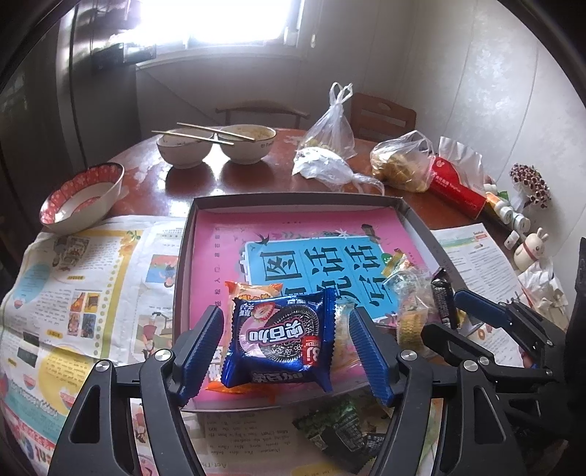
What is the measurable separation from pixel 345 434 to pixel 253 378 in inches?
2.99

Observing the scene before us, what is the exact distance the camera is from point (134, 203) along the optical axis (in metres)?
0.297

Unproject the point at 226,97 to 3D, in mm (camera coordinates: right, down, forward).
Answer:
(-330, -810, 967)

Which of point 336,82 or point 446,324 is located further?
point 336,82

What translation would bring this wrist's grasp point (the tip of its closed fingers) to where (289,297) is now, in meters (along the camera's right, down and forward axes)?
(0.001, -0.004, 0.020)

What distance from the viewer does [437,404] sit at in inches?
5.91

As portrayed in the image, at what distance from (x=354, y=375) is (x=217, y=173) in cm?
37.5

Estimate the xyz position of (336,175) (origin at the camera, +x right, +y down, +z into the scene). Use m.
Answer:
(0.080, -0.125, 0.354)

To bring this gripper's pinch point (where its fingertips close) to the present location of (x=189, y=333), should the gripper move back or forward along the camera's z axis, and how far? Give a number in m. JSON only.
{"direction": "back", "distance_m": 0.041}

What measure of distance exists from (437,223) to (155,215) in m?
0.489

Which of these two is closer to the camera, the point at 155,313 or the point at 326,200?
the point at 155,313

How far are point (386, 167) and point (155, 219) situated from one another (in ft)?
1.403

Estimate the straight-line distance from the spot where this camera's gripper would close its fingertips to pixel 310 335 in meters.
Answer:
0.022

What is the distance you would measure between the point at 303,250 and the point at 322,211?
0.263ft

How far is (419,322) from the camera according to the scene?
0.155 metres

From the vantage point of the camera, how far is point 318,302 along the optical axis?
15.1 cm

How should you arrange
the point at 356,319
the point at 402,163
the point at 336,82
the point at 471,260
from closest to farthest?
1. the point at 356,319
2. the point at 471,260
3. the point at 402,163
4. the point at 336,82

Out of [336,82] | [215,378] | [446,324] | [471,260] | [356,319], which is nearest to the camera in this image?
[356,319]

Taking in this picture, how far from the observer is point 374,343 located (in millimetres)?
86

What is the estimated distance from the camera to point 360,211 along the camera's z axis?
31.7cm

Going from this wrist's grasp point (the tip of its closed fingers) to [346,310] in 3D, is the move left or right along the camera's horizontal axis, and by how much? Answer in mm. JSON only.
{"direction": "right", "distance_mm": 47}

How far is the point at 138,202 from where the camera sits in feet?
0.981

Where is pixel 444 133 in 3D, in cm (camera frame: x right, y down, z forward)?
(78.8, -59.2, 82.3)

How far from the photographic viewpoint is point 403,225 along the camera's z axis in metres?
0.310

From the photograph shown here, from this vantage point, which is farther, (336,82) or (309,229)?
(336,82)

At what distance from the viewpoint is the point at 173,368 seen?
68mm

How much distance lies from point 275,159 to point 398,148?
270mm
